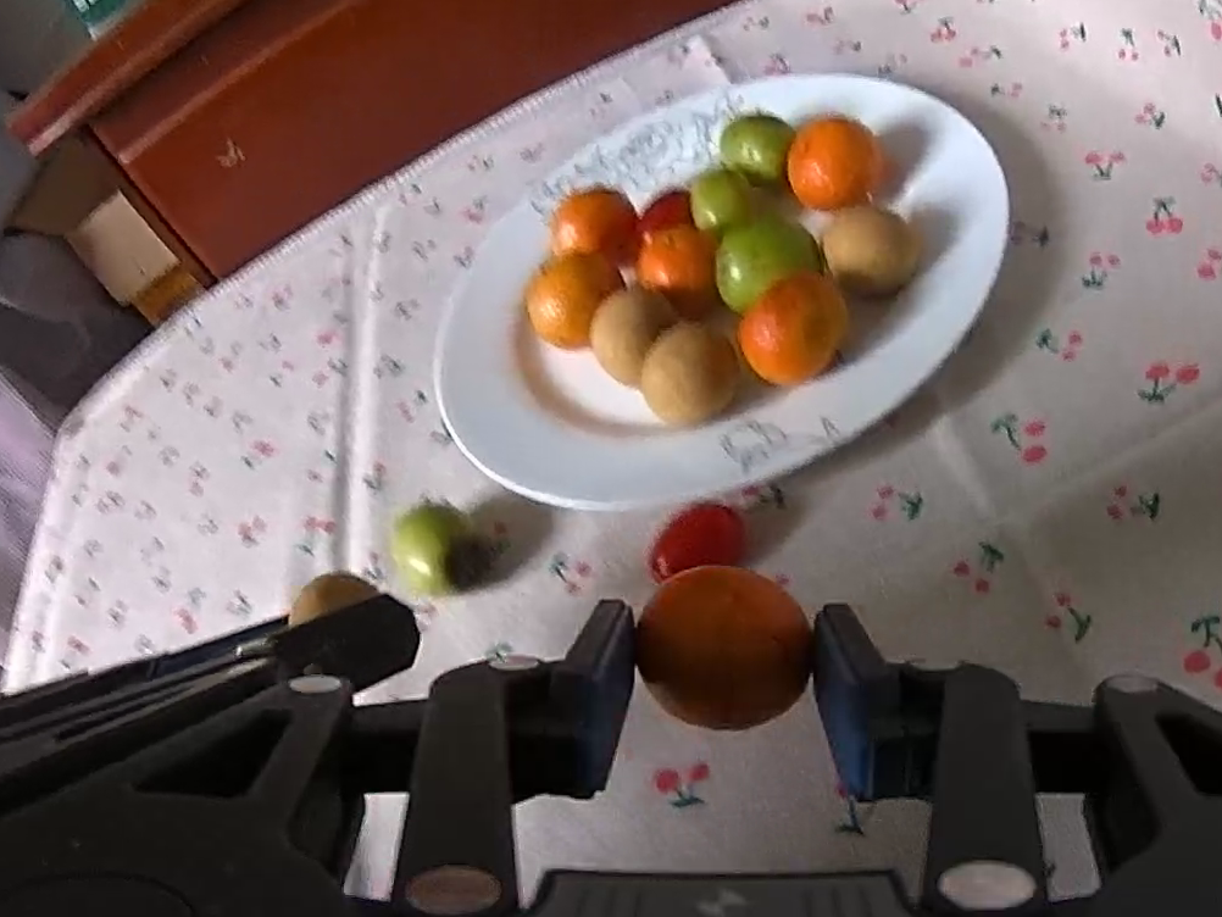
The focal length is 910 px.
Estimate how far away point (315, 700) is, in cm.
8.2
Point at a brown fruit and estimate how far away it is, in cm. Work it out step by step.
Position in the image: (693, 368)
Edges: (677, 424), (702, 324)
Size in pixels = sqrt((702 - 677)^2 + (424 - 324)^2) = 103 px
Actual size: about 3.0 cm
Distance from the camera = focal length * actual size / size in pixels = 910 * 3.0 / 103 = 26.5 cm
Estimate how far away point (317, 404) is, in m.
0.36
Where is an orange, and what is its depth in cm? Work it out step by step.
Position in the image: (720, 638)
Edges: (723, 566), (723, 728)
Size in pixels = 728 - 566 = 162 px
Actual size: about 2.5 cm
Distance from the camera = focal length * actual size / size in pixels = 910 * 2.5 / 162 = 14.0 cm
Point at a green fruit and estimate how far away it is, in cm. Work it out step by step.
Position in the image: (775, 248)
Edges: (717, 282), (809, 232)
Size in pixels = sqrt((809 - 717)^2 + (282 - 232)^2) = 105 px
Actual size: about 3.2 cm
Distance from the camera = focal length * actual size / size in pixels = 910 * 3.2 / 105 = 27.7 cm
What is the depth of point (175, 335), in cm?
46.0
